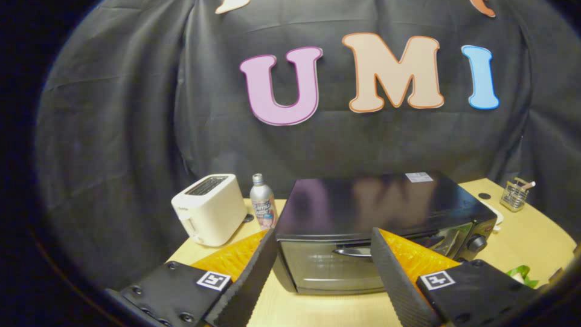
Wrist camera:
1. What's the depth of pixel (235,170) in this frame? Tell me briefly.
The depth is 78.8 centimeters.
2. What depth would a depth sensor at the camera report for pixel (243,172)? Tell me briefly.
Close to 78.3 centimeters.
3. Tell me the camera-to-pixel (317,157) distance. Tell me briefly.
Looks like 69.4 centimeters.
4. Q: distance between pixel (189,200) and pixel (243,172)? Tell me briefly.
That's roughly 35.9 centimeters.
